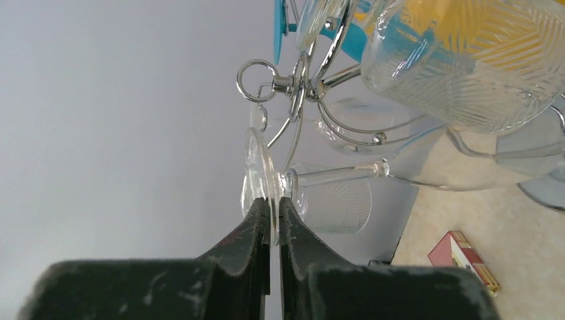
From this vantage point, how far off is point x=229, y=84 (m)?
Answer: 0.486
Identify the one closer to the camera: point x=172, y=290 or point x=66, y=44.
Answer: point x=172, y=290
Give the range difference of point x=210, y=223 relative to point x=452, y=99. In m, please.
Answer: 0.432
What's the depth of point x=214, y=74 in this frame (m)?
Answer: 0.477
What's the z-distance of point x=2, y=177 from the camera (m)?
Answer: 0.475
